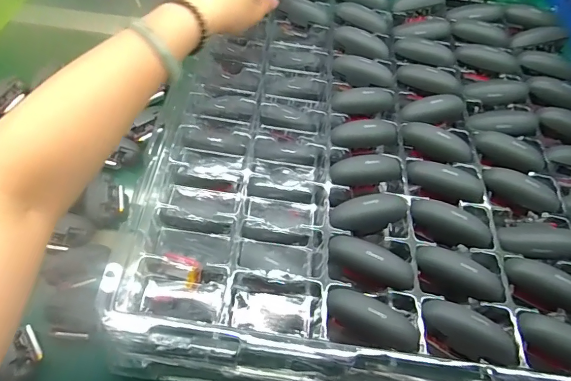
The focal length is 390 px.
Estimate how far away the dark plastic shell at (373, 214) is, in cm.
32.2
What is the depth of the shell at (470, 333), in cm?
27.5
